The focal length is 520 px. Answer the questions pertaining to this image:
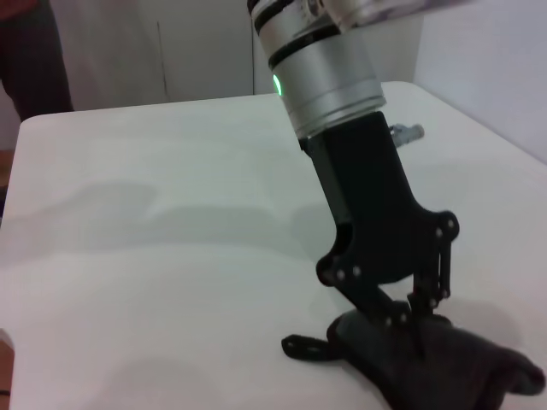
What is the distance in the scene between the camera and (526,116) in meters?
0.629

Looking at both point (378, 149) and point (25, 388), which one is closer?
point (378, 149)

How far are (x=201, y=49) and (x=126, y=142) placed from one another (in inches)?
51.03

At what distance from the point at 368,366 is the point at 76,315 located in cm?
22.2

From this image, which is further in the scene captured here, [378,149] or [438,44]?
[438,44]

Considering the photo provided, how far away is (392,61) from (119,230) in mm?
887

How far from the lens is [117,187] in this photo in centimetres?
55.0

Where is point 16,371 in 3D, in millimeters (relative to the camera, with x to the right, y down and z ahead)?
(-177, 112, 352)

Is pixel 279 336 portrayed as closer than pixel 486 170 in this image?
Yes

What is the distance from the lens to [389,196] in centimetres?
28.0

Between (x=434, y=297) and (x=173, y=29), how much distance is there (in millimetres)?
1654

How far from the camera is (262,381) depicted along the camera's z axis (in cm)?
34.5

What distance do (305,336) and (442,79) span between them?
539 mm

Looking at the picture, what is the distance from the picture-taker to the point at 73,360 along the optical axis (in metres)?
0.361

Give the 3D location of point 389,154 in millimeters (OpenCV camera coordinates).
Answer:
(59, -28, 278)

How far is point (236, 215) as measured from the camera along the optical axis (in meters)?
0.508

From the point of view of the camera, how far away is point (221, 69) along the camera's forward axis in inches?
75.10

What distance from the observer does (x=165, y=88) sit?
1870 mm

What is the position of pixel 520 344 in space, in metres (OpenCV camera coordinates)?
(0.174, 0.100, 0.377)

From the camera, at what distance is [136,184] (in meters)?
0.555

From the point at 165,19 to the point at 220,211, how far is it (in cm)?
141.0

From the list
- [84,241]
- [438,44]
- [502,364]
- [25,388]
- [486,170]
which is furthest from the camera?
[438,44]

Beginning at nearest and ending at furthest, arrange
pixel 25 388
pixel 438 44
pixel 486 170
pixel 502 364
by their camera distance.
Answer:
1. pixel 502 364
2. pixel 25 388
3. pixel 486 170
4. pixel 438 44
